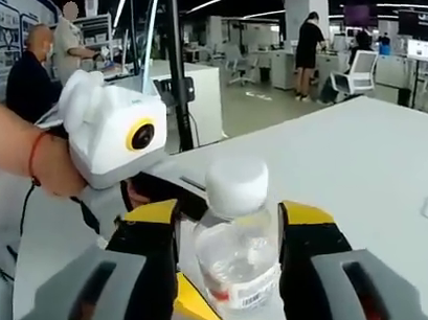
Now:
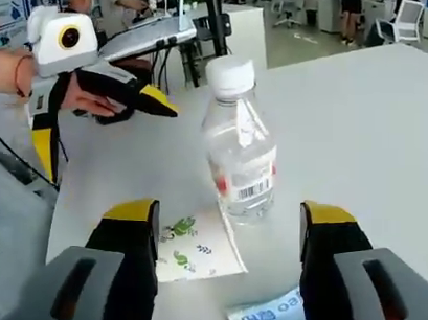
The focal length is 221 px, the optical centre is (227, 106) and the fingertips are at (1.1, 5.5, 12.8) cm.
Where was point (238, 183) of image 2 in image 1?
[243, 295]
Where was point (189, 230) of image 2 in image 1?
out of view
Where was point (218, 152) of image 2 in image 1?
[219, 268]
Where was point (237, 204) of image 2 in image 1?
[239, 309]
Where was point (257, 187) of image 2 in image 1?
[262, 293]
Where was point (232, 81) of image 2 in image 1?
[241, 199]
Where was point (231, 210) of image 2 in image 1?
[231, 311]
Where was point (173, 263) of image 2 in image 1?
out of view
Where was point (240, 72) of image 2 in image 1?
[252, 188]
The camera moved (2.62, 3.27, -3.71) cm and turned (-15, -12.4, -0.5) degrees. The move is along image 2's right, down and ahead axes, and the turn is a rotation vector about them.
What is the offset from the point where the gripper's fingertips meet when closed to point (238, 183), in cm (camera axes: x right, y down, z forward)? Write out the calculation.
In image 1: (243, 295)
Lens distortion: noticeable, but triangulation still works here
Corrected for the turn = (243, 295) rotated by (15, 12.4, 0.5) degrees = (285, 216)
Parallax in x = 285 − 238 = 47 px
Pixels from centre = 285 − 227 = 58 px
Depth = (focal length × move right − pixels from centre × move ahead) / parallax = (221 × 2.62 − 58 × (-3.71)) / 47 = (579.02 − (-215.18)) / 47 = 794.2 / 47 = 16.9 cm
Right of the camera ≈ 0.8 cm
Down from the camera ≈ 6.1 cm
From the fingertips = (right, down, depth) − fingertips = (0.8, 6.1, 16.9) − (1.1, 5.5, 12.8) = (-0.3, 0.6, 4.1) cm
Would closing now pinch that exact spot? no
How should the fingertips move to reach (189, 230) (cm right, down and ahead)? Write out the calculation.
In image 1: out of view, so can't triangulate
Depth ≈ 15.9 cm
Right of the camera ≈ -3.1 cm
Down from the camera ≈ 10.2 cm
From the fingertips = (right, down, depth) − fingertips = (-3.1, 10.2, 15.9) − (1.1, 5.5, 12.8) = (-4.2, 4.7, 3.1) cm
Would closing now pinch that exact spot? no
